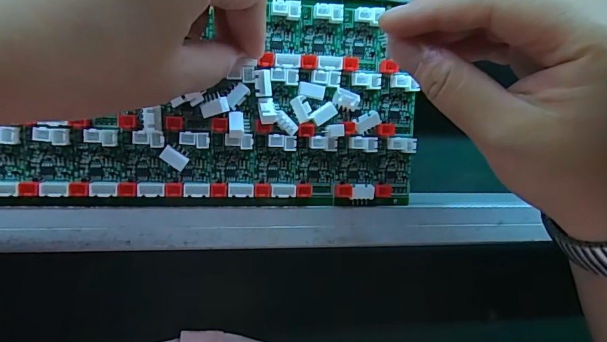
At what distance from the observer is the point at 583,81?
0.451 feet

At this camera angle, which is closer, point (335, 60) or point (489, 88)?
point (489, 88)

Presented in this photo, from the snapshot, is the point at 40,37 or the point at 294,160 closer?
the point at 40,37

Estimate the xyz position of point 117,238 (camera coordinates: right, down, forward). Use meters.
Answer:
(-0.094, 0.034, 0.197)

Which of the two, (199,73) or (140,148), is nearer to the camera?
(199,73)

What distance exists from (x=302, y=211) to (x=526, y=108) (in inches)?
4.50

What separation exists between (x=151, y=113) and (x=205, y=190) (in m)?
0.046

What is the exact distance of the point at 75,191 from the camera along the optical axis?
0.186m

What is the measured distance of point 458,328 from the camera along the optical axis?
28.4 centimetres

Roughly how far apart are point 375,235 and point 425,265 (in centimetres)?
9.9

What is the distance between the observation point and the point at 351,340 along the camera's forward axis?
1.025ft

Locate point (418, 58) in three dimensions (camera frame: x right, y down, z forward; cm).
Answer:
(4.7, -4.6, 16.6)

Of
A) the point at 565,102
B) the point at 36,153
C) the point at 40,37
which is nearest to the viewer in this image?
the point at 40,37

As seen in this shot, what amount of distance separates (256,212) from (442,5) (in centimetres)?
12.7

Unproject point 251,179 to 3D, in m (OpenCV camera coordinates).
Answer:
(-0.027, 0.004, 0.210)

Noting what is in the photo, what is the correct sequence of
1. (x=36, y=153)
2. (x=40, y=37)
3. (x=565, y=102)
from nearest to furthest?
(x=40, y=37), (x=565, y=102), (x=36, y=153)

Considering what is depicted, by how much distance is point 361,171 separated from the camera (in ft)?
0.733

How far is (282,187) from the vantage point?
208 millimetres

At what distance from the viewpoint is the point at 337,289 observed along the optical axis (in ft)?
1.065

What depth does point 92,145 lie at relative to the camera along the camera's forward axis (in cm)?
19.0

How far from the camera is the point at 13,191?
180mm

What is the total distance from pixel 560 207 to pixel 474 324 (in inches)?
5.59

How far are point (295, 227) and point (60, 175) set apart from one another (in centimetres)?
12.0
